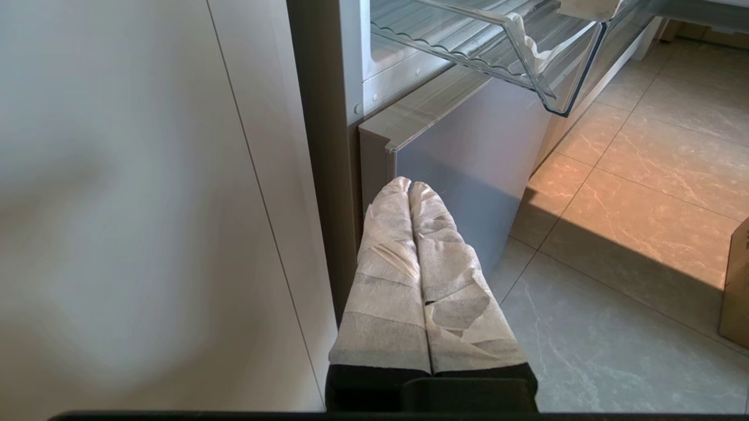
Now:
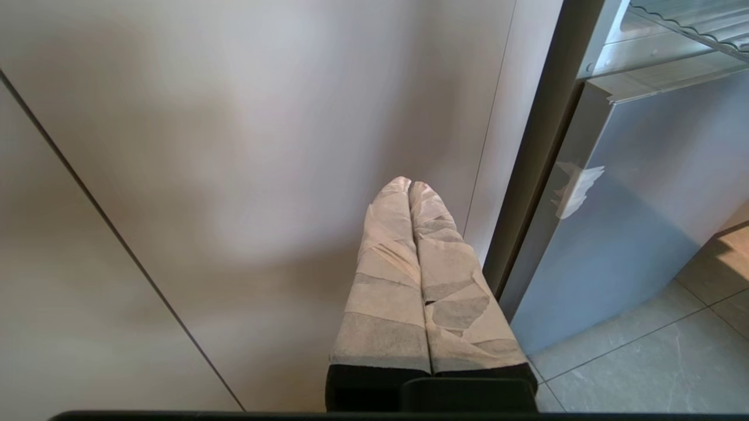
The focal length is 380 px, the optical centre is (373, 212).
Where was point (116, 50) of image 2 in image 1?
out of view
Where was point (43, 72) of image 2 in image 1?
out of view
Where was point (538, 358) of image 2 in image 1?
hidden
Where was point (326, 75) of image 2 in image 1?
[124, 175]
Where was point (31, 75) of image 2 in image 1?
out of view
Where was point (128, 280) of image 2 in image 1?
out of view
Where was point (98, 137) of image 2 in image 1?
out of view
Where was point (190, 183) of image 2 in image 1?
out of view
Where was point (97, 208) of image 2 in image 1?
out of view
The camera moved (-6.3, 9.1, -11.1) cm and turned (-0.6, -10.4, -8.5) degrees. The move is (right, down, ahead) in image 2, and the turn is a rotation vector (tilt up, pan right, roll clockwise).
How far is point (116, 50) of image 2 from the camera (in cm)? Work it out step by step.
In image 1: out of view, so can't triangulate
Depth: about 30.1 cm
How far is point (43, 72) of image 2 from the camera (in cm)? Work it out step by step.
In image 1: out of view, so can't triangulate
Depth: about 29.5 cm
